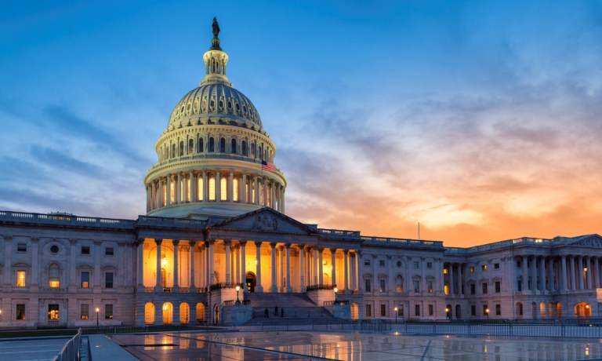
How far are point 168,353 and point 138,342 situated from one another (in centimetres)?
1075

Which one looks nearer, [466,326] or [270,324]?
[466,326]

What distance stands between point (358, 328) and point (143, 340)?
26351mm

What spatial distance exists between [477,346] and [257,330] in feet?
109

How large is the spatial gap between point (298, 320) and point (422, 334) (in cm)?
3478

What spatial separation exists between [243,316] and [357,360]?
5518cm

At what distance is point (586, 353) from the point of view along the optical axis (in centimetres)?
2402

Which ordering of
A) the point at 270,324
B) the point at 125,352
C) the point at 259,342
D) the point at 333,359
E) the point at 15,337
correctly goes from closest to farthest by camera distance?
the point at 333,359, the point at 125,352, the point at 259,342, the point at 15,337, the point at 270,324

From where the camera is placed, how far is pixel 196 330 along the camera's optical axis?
60594 millimetres

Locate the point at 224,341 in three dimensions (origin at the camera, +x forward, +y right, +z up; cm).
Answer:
(3547, -433, -913)

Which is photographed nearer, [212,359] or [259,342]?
[212,359]

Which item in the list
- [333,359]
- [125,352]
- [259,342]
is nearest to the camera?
[333,359]

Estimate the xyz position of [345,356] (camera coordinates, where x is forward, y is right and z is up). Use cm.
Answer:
(2373, 168, -668)

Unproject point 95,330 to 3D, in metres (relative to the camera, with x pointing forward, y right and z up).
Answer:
(62.00, -20.39, -14.87)

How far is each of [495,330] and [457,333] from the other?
19.2ft

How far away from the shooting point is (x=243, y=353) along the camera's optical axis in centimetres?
2609

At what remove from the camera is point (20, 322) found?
79688 mm

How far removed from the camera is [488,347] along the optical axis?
28.1m

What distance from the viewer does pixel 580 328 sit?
5297 cm

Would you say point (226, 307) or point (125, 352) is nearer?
point (125, 352)

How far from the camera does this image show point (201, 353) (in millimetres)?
26688

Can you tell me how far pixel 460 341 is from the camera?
32.8 m

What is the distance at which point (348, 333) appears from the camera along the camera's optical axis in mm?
45188
